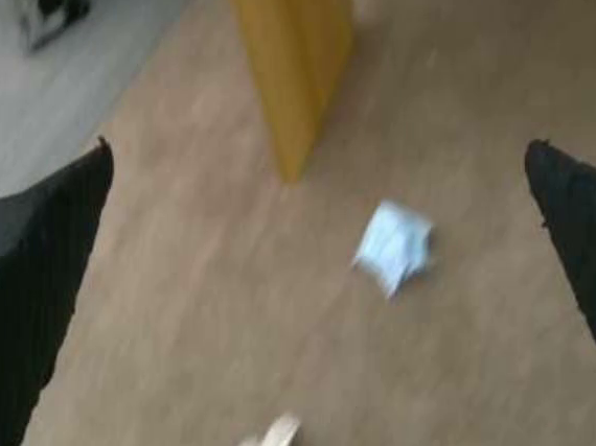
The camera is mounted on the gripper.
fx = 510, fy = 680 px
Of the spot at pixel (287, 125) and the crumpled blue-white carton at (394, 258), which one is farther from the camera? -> The spot at pixel (287, 125).
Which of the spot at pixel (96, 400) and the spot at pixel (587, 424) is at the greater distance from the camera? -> The spot at pixel (96, 400).
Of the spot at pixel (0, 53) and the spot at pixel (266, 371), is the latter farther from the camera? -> No.
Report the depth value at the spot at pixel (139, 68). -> 129.4 cm.
